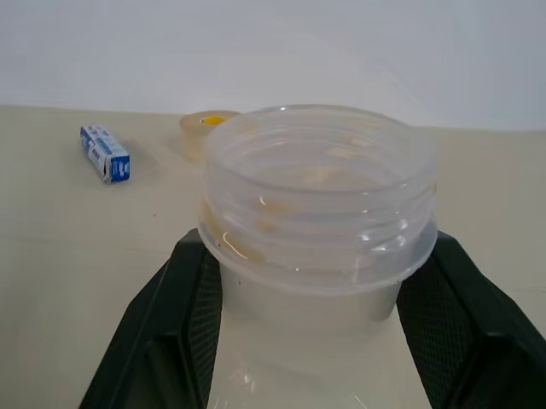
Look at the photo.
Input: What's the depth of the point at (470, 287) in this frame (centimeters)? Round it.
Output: The camera is 6 cm from the point at (470, 287).
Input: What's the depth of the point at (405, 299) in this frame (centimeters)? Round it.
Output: The camera is 8 cm from the point at (405, 299).
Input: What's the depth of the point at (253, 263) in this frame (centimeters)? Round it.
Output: The camera is 7 cm from the point at (253, 263).
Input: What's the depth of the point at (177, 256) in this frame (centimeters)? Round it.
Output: The camera is 7 cm from the point at (177, 256).
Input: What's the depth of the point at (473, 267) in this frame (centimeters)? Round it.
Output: The camera is 7 cm from the point at (473, 267).
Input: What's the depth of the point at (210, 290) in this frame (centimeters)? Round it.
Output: The camera is 7 cm from the point at (210, 290).
